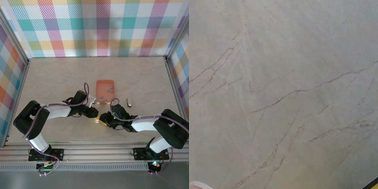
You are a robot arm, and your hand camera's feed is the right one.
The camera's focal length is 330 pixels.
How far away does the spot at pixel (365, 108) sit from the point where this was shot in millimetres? ~182 mm
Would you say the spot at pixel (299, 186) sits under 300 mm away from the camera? Yes
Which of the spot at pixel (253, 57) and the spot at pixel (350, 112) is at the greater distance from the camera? The spot at pixel (350, 112)
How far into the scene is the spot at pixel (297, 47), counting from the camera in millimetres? ~158 mm
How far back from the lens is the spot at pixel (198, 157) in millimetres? ~117 mm
